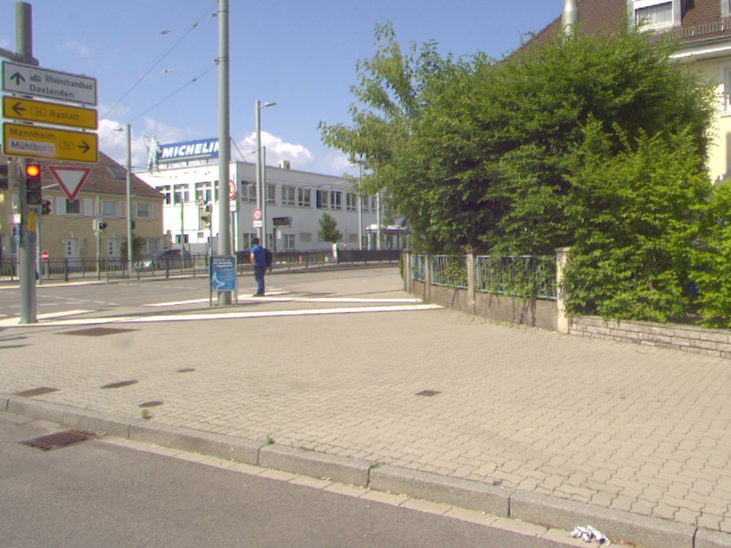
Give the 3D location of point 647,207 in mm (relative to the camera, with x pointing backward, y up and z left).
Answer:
(-7879, 810, -3618)

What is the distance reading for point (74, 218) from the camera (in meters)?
52.3

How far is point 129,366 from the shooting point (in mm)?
8369

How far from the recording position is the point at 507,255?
1110 cm

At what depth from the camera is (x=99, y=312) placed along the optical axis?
15868 mm

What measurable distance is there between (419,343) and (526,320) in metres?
2.34

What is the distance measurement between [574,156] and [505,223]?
2783 mm

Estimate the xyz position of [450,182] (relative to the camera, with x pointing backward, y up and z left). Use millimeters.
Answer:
(-12627, 1729, -1703)

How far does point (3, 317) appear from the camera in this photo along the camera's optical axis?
51.6ft

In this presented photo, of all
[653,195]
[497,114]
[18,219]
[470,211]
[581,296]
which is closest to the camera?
[653,195]

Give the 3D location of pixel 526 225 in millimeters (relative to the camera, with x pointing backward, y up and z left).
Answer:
(-10070, 747, -2583)

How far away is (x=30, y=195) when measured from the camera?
164 feet

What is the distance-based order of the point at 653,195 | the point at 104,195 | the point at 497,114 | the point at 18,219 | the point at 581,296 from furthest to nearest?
the point at 104,195 → the point at 18,219 → the point at 497,114 → the point at 581,296 → the point at 653,195

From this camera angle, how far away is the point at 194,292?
2277cm

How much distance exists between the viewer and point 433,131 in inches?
471

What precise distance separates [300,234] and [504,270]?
2532 inches

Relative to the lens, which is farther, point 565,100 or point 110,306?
point 110,306

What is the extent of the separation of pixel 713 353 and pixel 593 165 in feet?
9.86

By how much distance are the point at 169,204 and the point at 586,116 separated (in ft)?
223

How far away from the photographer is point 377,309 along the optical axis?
46.9 feet

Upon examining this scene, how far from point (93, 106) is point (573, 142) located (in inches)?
425

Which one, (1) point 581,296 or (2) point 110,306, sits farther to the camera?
(2) point 110,306

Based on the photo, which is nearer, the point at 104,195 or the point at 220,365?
the point at 220,365
